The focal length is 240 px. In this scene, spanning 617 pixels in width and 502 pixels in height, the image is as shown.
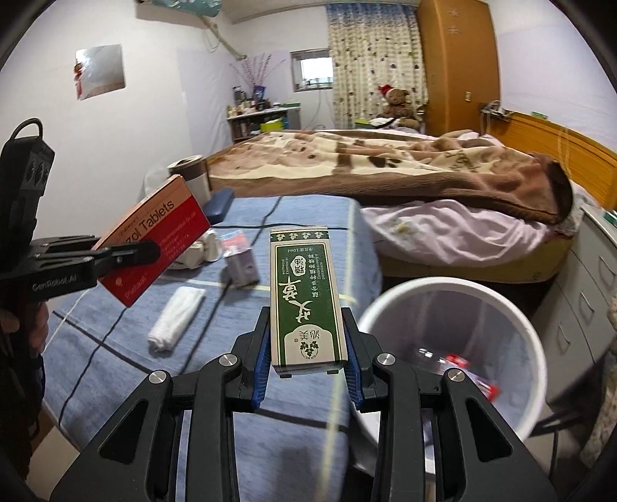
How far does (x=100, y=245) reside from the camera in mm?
132

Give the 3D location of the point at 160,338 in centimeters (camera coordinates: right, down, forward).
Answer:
(-16.2, 9.4, 22.5)

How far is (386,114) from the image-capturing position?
2.12 meters

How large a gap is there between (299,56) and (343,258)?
284.8 cm

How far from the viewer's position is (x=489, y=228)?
496 millimetres

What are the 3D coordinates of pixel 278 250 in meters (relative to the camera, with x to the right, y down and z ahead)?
(-0.011, -0.002, 0.112)

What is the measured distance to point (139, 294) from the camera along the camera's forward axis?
16.8 centimetres

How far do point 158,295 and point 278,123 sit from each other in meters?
2.36

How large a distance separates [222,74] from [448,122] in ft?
7.59

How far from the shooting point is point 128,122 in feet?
3.65

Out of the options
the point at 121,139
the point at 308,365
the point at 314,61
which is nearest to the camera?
the point at 308,365

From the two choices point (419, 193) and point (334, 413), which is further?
point (419, 193)

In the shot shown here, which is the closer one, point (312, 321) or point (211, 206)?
point (312, 321)

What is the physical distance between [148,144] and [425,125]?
267.0 centimetres

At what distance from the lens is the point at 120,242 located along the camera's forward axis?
144 millimetres

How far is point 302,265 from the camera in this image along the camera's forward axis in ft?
0.35

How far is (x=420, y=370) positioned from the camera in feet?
0.24
